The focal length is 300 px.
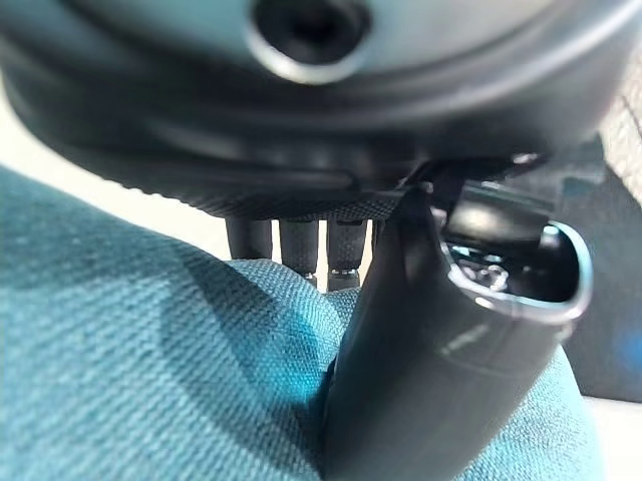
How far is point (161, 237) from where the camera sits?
7.4 centimetres

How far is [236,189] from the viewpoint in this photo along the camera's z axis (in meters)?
0.07

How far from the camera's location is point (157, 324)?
63 millimetres

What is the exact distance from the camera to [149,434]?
54mm

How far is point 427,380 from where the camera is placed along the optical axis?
0.06 meters

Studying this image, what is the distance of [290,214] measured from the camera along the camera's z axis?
0.09 m

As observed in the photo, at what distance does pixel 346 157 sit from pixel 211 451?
6.6 cm

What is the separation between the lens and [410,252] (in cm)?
6.1

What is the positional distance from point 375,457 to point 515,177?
0.07 metres

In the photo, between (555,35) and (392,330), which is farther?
(392,330)

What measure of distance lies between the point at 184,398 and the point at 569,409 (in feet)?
0.43

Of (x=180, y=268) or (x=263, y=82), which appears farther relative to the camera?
(x=180, y=268)

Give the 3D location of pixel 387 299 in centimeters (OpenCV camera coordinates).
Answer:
(1.2, 1.0, 6.8)

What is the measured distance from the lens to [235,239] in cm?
12.8

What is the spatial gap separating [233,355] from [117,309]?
26 millimetres

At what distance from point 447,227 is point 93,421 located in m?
0.07

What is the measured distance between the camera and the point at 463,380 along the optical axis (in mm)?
61

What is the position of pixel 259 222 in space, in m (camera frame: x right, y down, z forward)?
(-0.030, -0.012, 0.121)

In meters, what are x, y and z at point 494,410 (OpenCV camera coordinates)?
(0.034, 0.034, 0.066)

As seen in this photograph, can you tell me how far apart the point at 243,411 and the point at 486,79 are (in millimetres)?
82
